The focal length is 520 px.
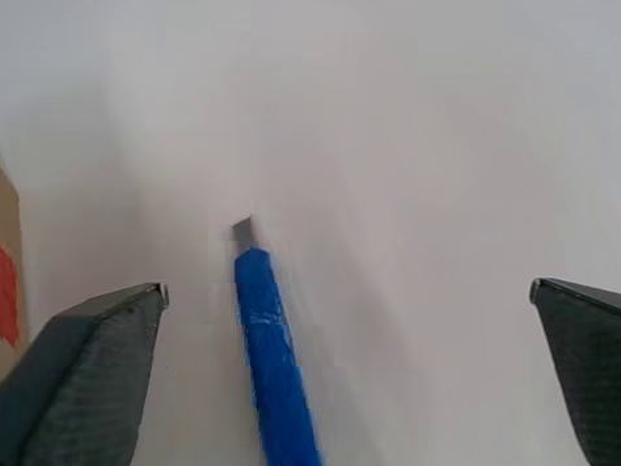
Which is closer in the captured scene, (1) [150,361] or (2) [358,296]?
(1) [150,361]

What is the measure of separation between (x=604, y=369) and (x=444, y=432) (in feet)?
0.227

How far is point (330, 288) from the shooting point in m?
0.172

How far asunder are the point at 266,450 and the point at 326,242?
74 mm

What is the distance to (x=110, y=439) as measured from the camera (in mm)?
73

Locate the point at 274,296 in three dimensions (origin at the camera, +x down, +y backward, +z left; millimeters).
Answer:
(20, -164, 11)

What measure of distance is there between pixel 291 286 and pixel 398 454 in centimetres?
6.4

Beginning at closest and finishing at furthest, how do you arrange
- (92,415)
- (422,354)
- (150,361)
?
(92,415), (150,361), (422,354)

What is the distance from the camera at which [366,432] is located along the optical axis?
0.140 m

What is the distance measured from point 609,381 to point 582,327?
10 millimetres

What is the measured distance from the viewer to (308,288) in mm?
172

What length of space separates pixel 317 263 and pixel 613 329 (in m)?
0.113

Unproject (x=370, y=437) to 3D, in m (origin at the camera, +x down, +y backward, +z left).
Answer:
(0.056, -0.139, -0.016)

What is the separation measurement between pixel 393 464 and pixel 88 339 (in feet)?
0.311

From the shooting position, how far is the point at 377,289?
0.556 feet

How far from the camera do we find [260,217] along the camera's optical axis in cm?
18.9

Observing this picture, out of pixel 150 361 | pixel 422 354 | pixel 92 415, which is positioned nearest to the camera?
pixel 92 415

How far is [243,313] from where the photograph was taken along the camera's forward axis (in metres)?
0.162

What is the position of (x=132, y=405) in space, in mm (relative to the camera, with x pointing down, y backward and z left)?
(28, -83, 28)

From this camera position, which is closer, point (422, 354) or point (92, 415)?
point (92, 415)

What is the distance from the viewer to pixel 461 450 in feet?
0.432

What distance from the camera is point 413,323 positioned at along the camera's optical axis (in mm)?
159
